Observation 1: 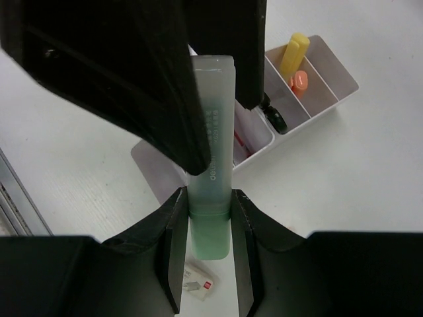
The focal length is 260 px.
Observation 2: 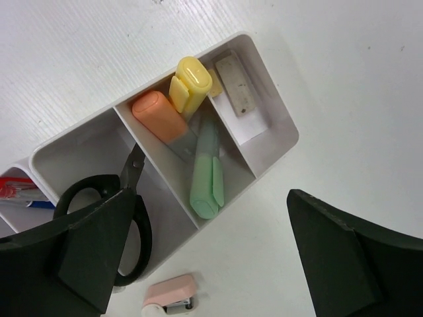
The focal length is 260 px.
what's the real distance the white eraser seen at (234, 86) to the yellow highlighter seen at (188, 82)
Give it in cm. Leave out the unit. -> 10.7
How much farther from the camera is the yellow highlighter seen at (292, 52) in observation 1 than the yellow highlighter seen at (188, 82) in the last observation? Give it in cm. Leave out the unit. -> 15.9
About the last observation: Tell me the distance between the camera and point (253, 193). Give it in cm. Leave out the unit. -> 29.1
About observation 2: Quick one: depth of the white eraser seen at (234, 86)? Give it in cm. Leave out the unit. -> 24.2
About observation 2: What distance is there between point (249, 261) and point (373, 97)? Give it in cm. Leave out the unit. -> 22.9
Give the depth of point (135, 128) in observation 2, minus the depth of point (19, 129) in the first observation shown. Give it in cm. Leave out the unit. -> -25.8
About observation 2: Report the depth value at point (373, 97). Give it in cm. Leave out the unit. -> 26.9
